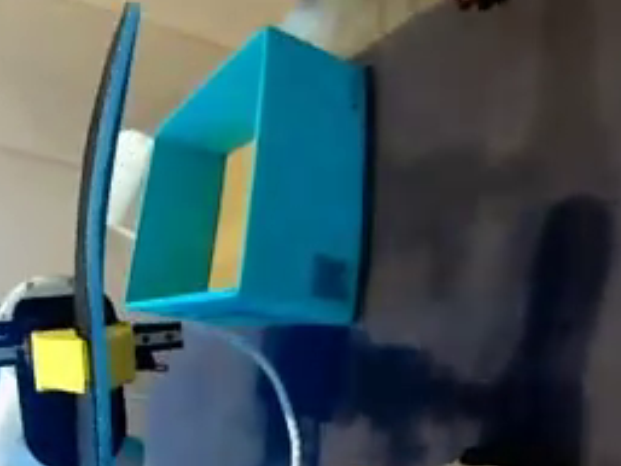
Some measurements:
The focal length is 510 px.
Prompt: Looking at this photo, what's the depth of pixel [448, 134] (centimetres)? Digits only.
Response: 47.6

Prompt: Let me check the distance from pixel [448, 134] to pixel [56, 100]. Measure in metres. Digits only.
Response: 1.925

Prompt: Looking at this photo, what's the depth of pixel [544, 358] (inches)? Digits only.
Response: 13.4

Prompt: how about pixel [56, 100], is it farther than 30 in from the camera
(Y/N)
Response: Y

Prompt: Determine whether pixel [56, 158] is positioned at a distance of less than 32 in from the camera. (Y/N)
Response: N

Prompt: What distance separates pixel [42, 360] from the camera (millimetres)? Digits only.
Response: 199

